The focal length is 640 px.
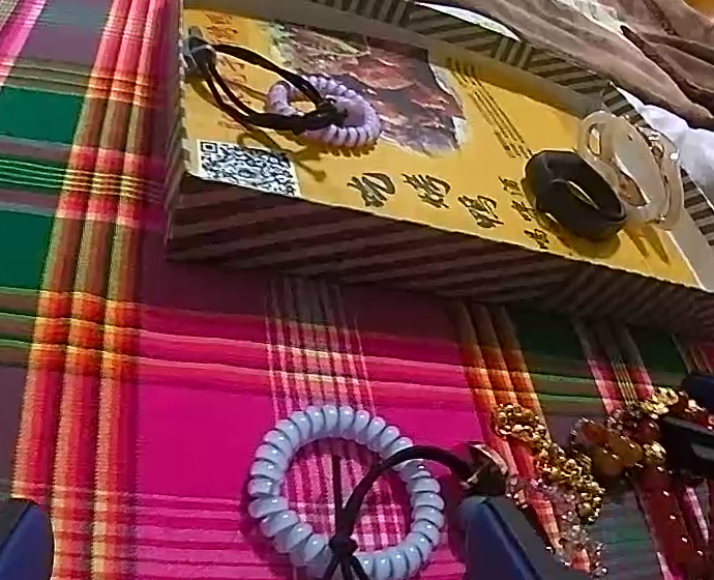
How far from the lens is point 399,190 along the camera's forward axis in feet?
0.897

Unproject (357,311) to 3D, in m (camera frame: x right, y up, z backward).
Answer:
(0.000, -0.007, -0.218)

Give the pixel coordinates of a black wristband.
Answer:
(574, 194)

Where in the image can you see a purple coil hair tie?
(368, 117)

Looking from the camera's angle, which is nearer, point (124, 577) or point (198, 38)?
point (124, 577)

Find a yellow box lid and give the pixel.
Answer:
(479, 271)

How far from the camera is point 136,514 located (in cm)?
13.9

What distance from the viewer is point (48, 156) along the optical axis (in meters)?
0.211

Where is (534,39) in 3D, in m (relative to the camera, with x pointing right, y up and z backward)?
(0.250, 0.340, -0.801)

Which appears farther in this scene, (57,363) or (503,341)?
(503,341)

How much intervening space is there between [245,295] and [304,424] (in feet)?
0.174

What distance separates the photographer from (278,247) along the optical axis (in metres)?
0.202

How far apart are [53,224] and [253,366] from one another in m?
0.082

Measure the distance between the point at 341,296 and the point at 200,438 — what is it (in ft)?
0.255

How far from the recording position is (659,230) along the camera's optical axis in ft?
1.248

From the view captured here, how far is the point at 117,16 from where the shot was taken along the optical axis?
1.001 ft

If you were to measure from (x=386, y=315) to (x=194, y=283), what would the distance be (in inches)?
2.68

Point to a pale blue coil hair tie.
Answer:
(345, 499)

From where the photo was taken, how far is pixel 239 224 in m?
0.191

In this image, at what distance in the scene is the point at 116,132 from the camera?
9.25 inches

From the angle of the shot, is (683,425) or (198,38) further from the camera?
(198,38)
